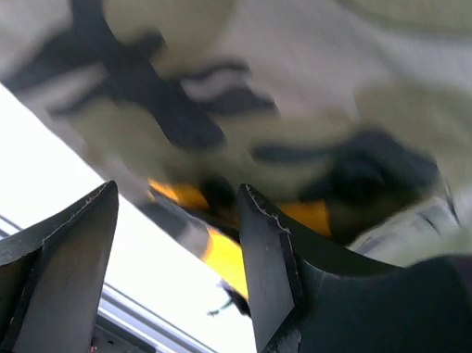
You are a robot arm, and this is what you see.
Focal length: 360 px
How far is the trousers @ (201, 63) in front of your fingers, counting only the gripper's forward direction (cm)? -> 5.3
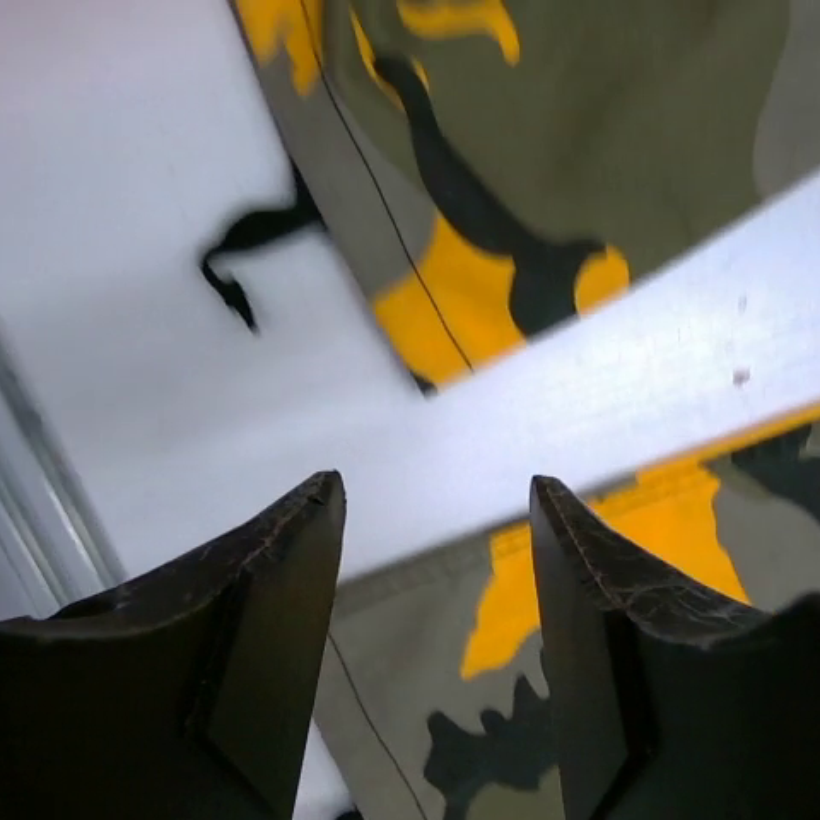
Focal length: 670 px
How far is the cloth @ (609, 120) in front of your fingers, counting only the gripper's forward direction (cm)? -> 14.1
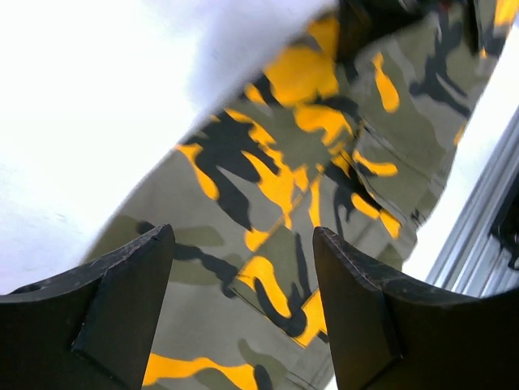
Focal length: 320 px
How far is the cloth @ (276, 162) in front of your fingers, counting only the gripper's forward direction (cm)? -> 12.5
